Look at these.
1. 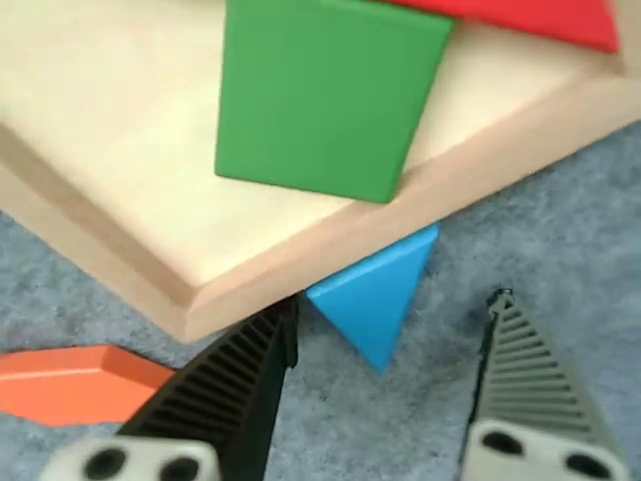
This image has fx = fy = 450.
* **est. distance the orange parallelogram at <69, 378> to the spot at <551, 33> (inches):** 5
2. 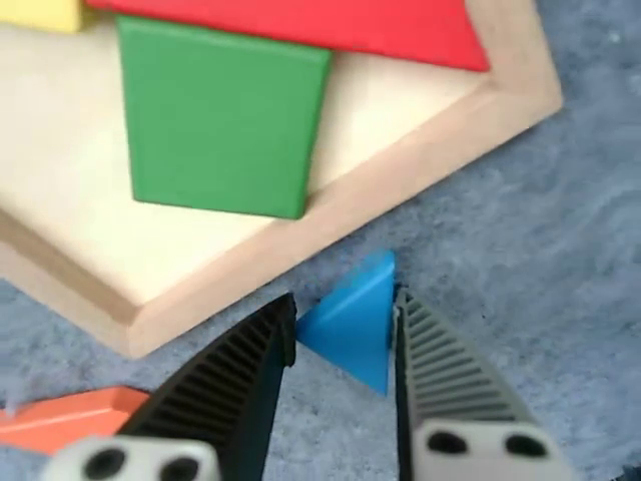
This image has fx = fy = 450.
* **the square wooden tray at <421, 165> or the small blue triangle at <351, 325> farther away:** small blue triangle
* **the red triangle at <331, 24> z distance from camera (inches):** 3
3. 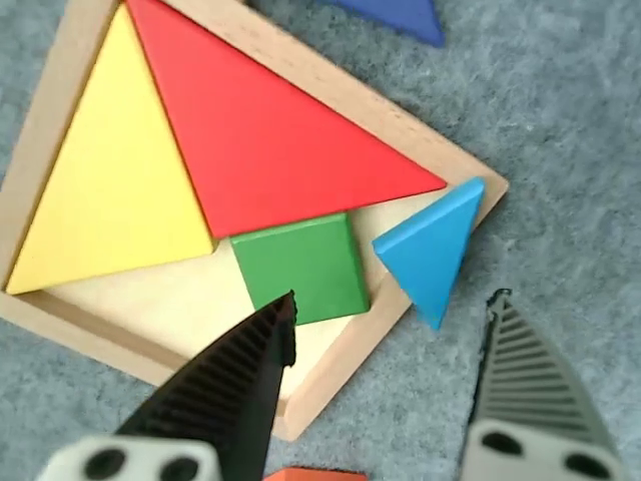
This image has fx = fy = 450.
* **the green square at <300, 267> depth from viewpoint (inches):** 5
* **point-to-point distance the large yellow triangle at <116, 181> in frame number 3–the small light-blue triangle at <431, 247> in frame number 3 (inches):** 3
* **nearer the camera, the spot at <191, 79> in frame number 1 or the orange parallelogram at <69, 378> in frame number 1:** spot at <191, 79> in frame number 1
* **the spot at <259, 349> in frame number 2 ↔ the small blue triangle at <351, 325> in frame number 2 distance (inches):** 1
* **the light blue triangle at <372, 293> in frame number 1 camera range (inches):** 4
